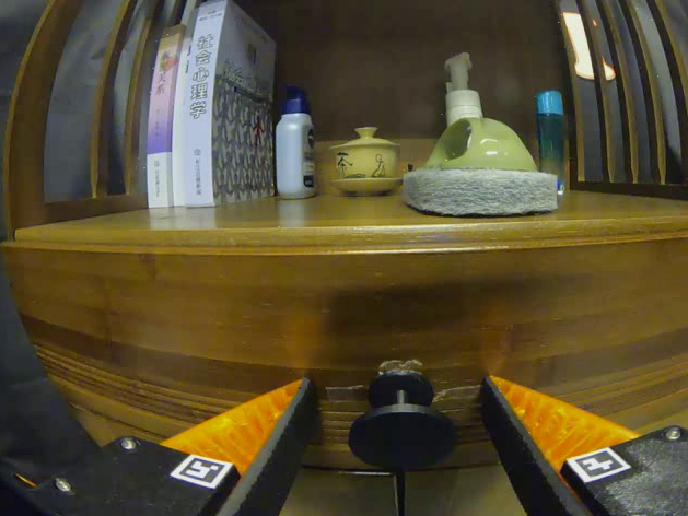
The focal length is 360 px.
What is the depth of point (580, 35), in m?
0.396
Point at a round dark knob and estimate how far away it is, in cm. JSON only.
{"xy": [403, 424], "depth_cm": 10.9}
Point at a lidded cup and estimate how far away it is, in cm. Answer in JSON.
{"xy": [364, 156], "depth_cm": 35.9}
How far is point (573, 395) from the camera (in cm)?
14.4
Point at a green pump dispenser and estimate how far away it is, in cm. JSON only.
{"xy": [464, 103], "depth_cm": 39.1}
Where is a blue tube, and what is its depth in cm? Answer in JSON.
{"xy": [550, 127], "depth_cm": 38.1}
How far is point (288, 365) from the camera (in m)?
0.141
